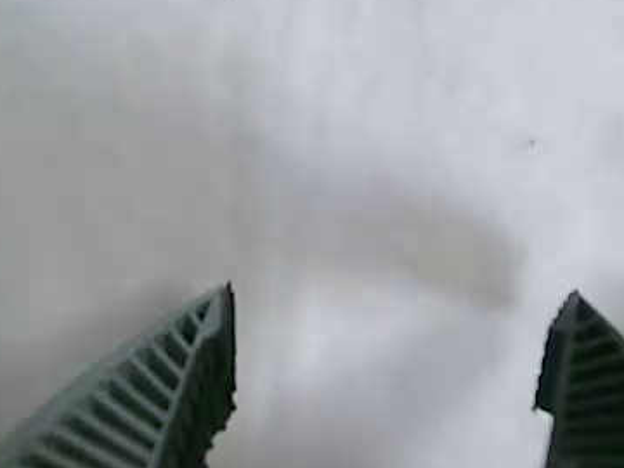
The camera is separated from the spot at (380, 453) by 14.1cm.
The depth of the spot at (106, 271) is 12.8cm.
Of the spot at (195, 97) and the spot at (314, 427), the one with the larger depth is the spot at (314, 427).
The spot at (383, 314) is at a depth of 13.0cm.
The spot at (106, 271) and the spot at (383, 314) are 4.6cm apart.
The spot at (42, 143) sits 12.0cm from the camera.
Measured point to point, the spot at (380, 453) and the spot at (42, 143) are 7.7cm apart.
